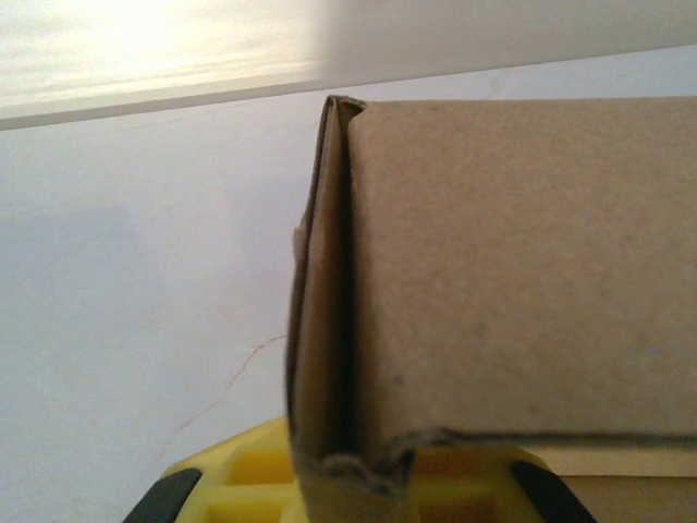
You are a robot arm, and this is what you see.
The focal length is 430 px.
Q1. Which is nearest the camera out of the spot at pixel (268, 413) and the spot at pixel (120, 256)?
A1. the spot at pixel (268, 413)

Q2. How far is the spot at pixel (538, 96) to the spot at pixel (550, 137) (inches)?
A2. approx. 15.4 in

Q3. Is the separation between the spot at pixel (538, 96) and the camera under 9.2 in? Answer yes or no.
A3. no

Q4. the spot at pixel (47, 441) vs the spot at pixel (550, 137), which is further away
A4. the spot at pixel (47, 441)

